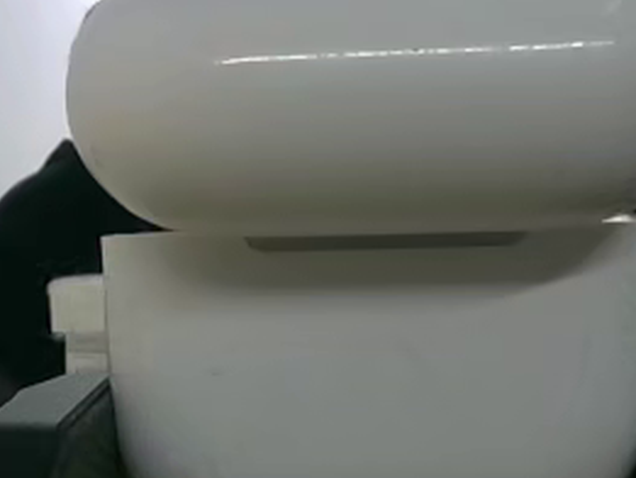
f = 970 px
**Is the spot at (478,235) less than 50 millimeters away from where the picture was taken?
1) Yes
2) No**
2

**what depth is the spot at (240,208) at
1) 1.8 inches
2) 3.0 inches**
2

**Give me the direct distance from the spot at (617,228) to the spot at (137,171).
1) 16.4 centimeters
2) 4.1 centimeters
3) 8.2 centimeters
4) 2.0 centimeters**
2

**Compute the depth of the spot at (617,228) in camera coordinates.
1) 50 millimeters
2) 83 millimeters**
2

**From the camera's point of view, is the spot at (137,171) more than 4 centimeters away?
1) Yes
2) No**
1

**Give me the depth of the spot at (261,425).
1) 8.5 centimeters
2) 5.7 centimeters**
1

